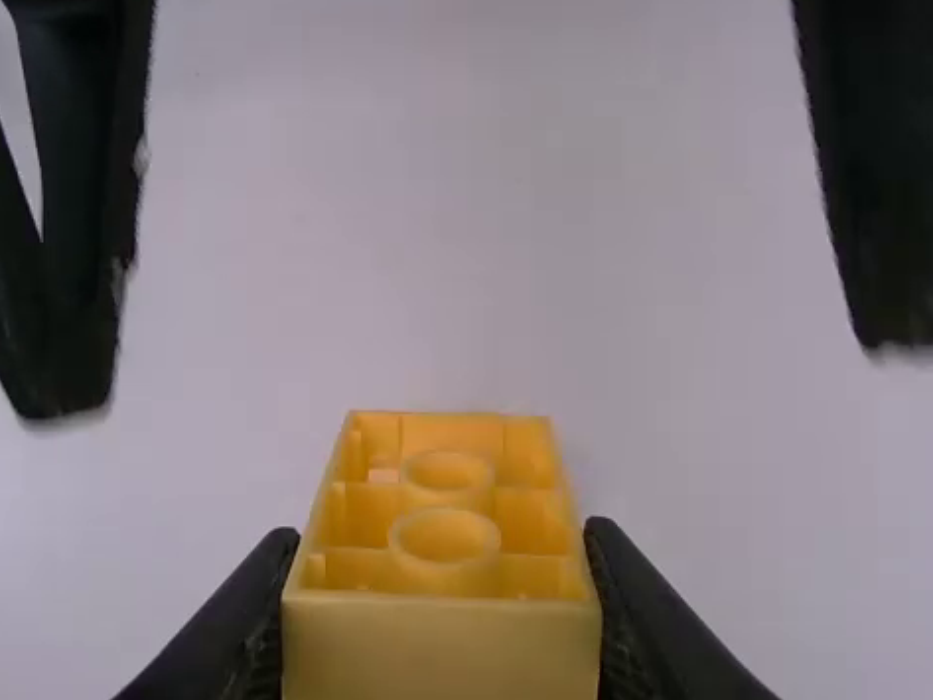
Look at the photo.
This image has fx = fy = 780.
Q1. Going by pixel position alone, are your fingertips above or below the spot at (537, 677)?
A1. above

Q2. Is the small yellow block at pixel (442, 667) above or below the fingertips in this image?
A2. below

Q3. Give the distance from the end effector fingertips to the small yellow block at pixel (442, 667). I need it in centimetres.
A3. 2.1 centimetres

